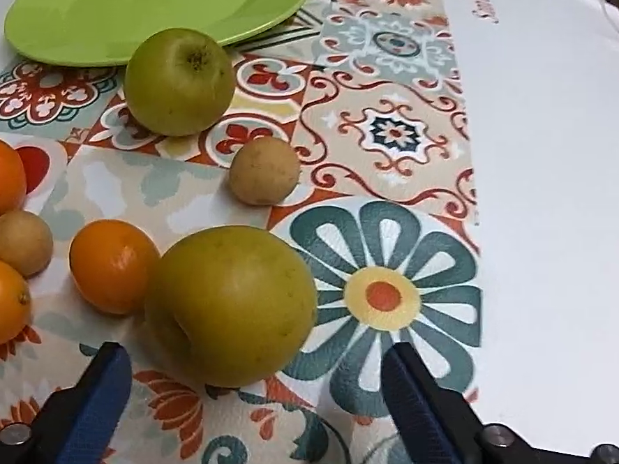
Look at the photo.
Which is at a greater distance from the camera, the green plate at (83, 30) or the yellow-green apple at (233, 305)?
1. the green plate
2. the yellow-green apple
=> 1
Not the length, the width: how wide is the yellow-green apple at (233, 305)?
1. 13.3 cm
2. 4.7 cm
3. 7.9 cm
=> 2
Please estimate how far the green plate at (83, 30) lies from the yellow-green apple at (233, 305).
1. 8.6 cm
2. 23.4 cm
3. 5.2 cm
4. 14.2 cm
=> 2
